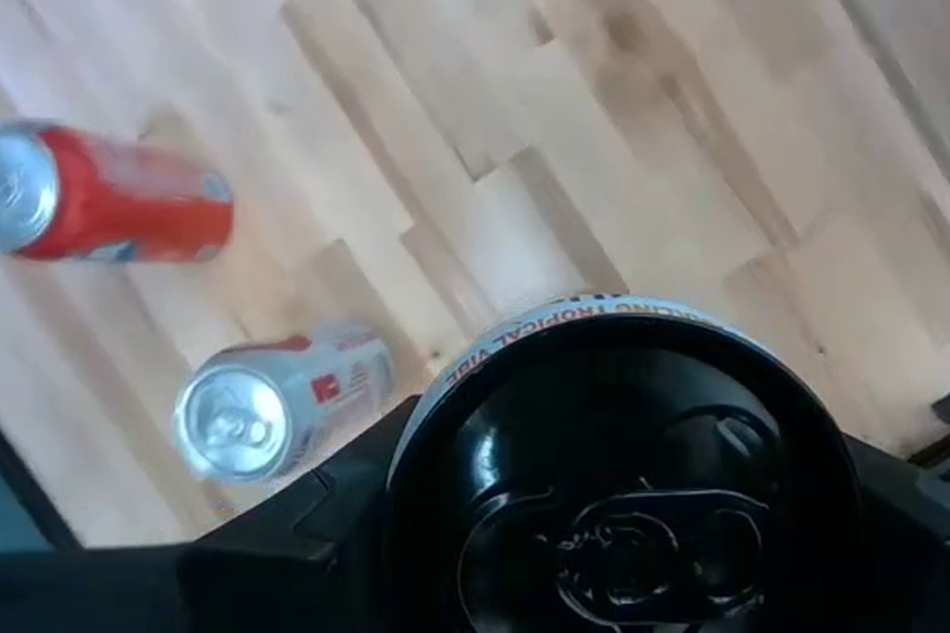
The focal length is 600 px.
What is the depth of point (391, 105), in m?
0.360
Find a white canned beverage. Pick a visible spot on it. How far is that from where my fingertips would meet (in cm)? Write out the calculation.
Where the fingertips would meet: pixel (613, 426), depth ≈ 10.9 cm
White canned beverage: pixel (282, 392), depth ≈ 25.9 cm
Ahead = object depth - fingertip depth = 25.9 - 10.9 = 15.0 cm
Right of the fingertips ≈ -12.9 cm
Down from the fingertips ≈ 1.1 cm
Distance = sqrt(ahead^2 + right^2 + down^2) = sqrt(15.0^2 + (-12.9)^2 + 1.1^2) = 19.8 cm
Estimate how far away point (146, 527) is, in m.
0.402
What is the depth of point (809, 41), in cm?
33.9
